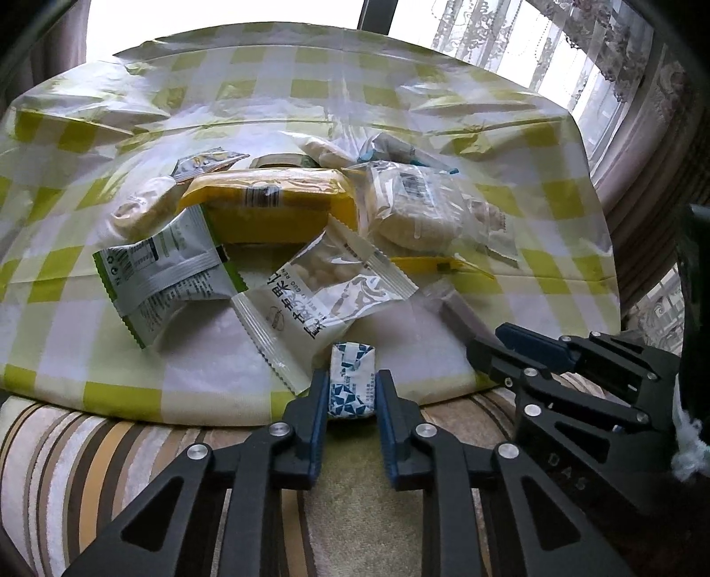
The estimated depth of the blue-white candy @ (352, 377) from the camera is 0.118 metres.
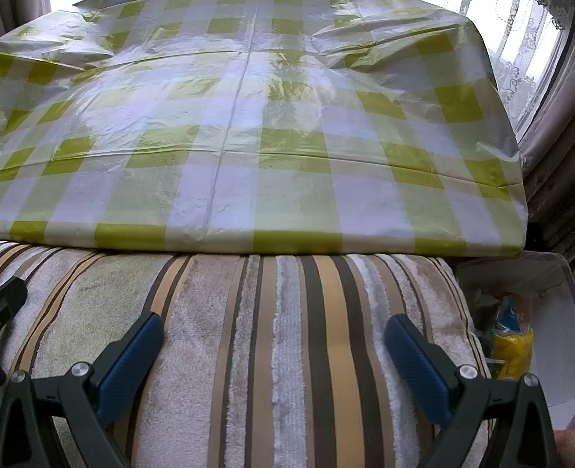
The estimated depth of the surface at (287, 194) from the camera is 0.180 metres.
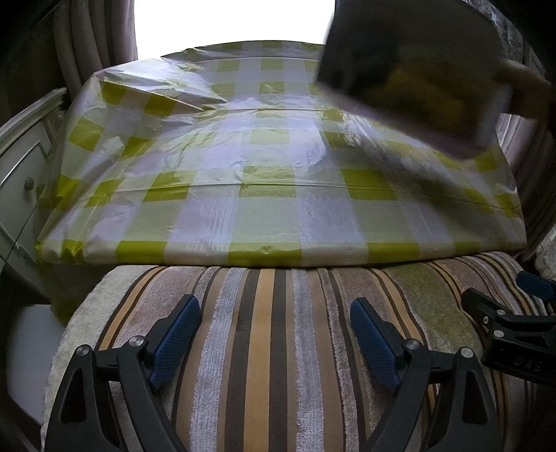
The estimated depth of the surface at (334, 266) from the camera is 0.167 metres.
